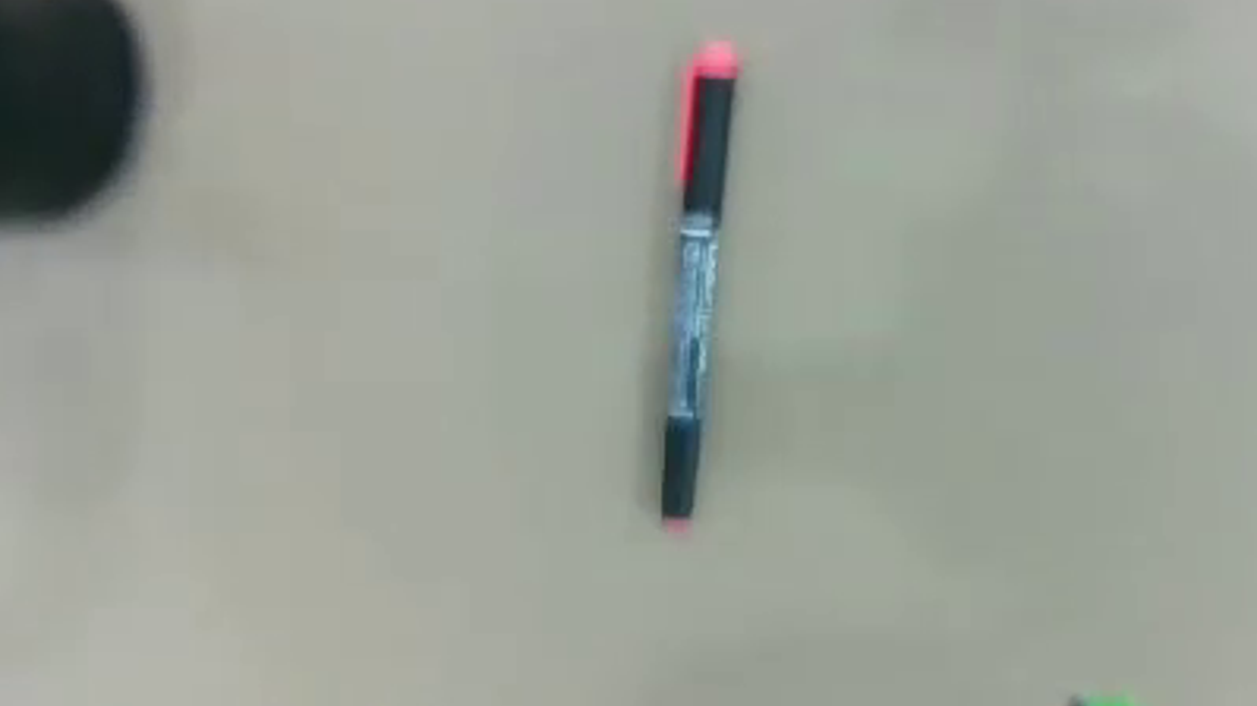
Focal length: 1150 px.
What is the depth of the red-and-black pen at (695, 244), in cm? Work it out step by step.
Actual size ≈ 13.7 cm
Edges: (669, 521), (715, 41)
Size in pixels = sqrt((715 - 669)^2 + (521 - 41)^2) = 482 px
Distance from the camera = focal length * actual size / size in pixels = 1150 * 13.7 / 482 = 32.7 cm
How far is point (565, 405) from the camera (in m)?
0.330
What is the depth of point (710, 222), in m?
0.310
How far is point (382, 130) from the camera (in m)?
0.311
